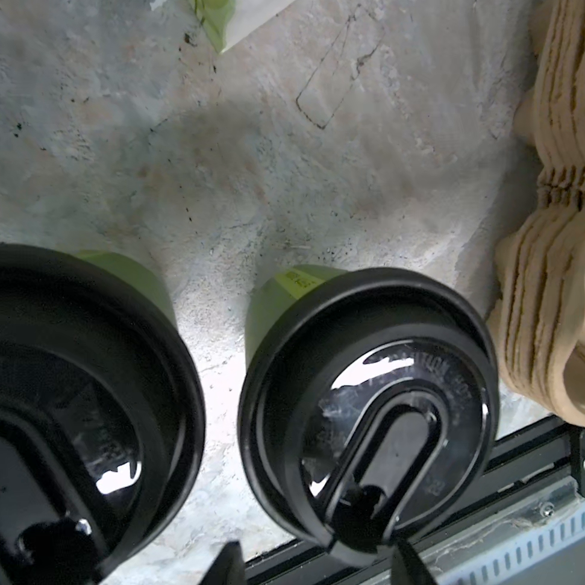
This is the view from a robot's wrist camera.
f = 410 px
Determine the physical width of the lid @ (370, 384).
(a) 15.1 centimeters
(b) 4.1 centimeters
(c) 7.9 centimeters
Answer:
(c) 7.9 centimeters
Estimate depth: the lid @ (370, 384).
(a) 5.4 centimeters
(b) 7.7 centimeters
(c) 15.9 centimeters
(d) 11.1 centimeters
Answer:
(d) 11.1 centimeters
